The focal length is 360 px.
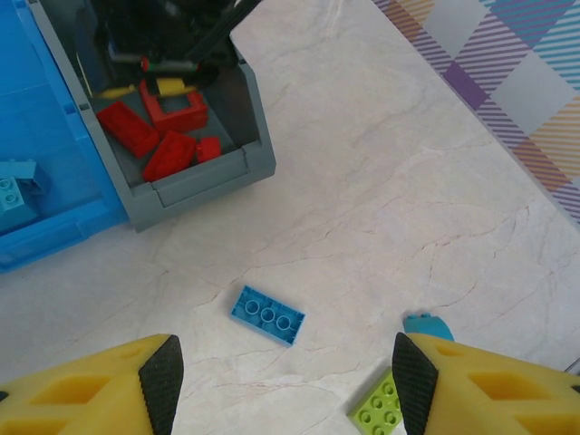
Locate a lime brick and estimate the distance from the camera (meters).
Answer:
[382,412], 0.308 meters

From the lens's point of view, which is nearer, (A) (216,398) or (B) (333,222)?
(A) (216,398)

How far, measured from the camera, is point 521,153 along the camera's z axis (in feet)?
1.83

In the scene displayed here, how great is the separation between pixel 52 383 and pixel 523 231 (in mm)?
508

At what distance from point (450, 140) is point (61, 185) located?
48.4cm

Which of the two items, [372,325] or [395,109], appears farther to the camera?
[395,109]

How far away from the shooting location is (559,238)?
1.462 ft

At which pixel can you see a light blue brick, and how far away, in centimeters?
(267, 314), 33.0 centimeters

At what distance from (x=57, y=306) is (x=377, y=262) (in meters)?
0.32

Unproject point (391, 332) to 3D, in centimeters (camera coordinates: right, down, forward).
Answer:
(10.9, 11.5, 35.9)

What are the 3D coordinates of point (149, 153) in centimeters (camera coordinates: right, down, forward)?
(-15.2, -7.3, 39.7)

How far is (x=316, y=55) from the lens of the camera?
0.52m

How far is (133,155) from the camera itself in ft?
1.28

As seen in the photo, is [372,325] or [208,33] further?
[372,325]

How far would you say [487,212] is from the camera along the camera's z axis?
0.45m

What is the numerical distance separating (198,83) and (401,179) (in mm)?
276

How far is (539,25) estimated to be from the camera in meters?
0.47

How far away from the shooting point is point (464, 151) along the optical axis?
0.48 m

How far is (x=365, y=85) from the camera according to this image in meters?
0.51
